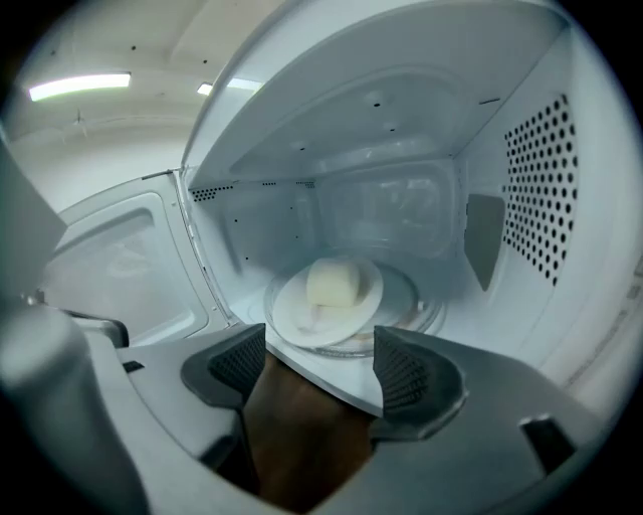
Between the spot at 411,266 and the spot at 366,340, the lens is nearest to the spot at 366,340.
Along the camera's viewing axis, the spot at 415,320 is 5 inches out.
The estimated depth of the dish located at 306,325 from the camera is 6 inches.
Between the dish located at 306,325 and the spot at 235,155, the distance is 7 inches.
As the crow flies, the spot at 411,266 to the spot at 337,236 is 7 inches.
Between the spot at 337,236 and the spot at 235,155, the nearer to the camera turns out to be the spot at 235,155.
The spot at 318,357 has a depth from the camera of 5 inches.
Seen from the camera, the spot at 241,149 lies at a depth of 4 inches.
